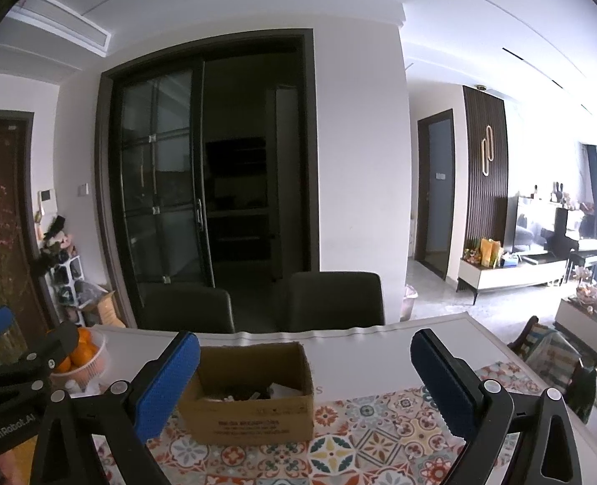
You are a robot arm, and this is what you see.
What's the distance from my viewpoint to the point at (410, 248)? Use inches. 142.4 in.
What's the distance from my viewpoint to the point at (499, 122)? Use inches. 80.3 in.
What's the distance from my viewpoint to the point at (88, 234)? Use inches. 57.8 in.
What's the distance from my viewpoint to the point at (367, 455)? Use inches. 13.1 in.
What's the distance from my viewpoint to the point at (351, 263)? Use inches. 63.0 in.
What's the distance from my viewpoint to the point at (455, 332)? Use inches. 26.7 in.
